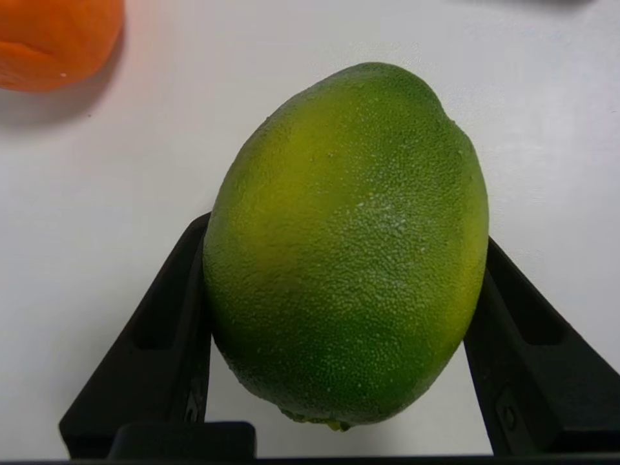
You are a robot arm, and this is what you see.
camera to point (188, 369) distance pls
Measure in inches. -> The depth is 3.3 inches.
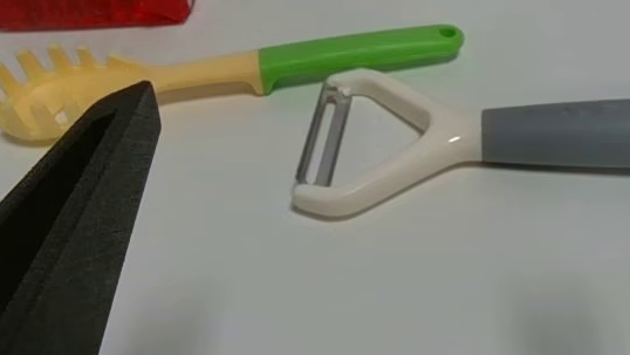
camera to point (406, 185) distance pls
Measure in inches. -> The depth is 9.5 inches.
